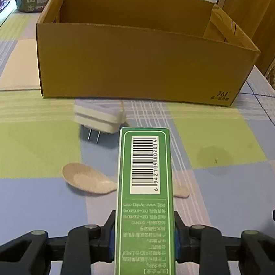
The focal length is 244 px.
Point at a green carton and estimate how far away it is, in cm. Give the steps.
Location: (144, 197)
Opposite edges: (116, 205), (173, 205)
Span in the image = 173 - 116 = 57 px
True span: about 2.9 cm
Depth = focal length * true span / span in the image = 244 * 2.9 / 57 = 12.4 cm
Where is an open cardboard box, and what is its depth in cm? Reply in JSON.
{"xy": [137, 61], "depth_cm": 32.6}
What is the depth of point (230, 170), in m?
0.35
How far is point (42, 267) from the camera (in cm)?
7.8
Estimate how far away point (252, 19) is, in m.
0.81
